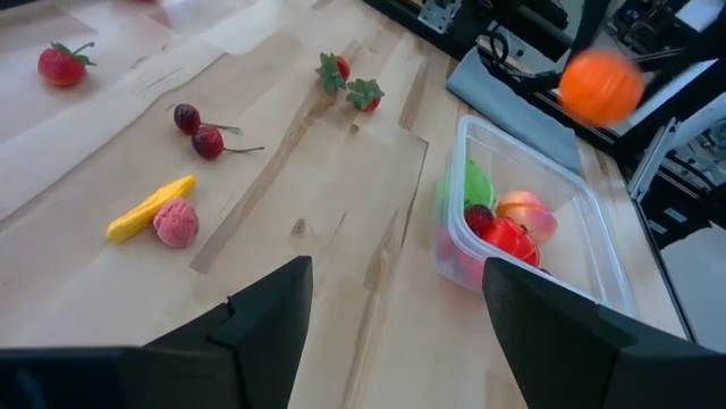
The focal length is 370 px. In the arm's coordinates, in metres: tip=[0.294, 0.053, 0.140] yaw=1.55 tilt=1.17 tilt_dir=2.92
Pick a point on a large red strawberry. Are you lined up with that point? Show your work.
Large red strawberry: pixel (334, 69)
Where the gripper would land, going straight down: (279, 407)
Offset right in the image: about -0.007 m, ignoring height (the point only appears right of the landing spot because of the viewpoint)
Offset up in the image: about 0.314 m
Image right, in the arm's axes = (cos(yaw), sin(yaw)) = (cos(1.55), sin(1.55)) = (0.021, 1.000)
Image up, in the arm's axes = (-sin(yaw), cos(yaw)) = (-1.000, 0.021)
Move = offset right * image right + offset up * image up = -0.007 * (0.021, 1.000) + 0.314 * (-1.000, 0.021) = (-0.314, 0.000) m
Goal = tip + move = (0.294, 0.053) + (-0.314, 0.000) = (-0.020, 0.053) m
Length of the move = sqrt((-0.314)^2 + 0.000^2) = 0.314 m
Lined up (within 0.02 m)? 0.314 >= 0.02, so no
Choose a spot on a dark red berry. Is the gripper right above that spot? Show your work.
Dark red berry: pixel (187, 119)
Where the gripper would land, going straight down: (279, 407)
Offset right in the image: about -0.108 m
Offset up in the image: about 0.178 m
Image right, in the arm's axes = (cos(yaw), sin(yaw)) = (cos(1.55), sin(1.55)) = (0.021, 1.000)
Image up, in the arm's axes = (-sin(yaw), cos(yaw)) = (-1.000, 0.021)
Move = offset right * image right + offset up * image up = -0.108 * (0.021, 1.000) + 0.178 * (-1.000, 0.021) = (-0.180, -0.104) m
Goal = tip + move = (0.294, 0.053) + (-0.180, -0.104) = (0.114, -0.051) m
Length of the move = sqrt((-0.180)^2 + (-0.104)^2) = 0.208 m
Lined up (within 0.02 m)? 0.208 >= 0.02, so no
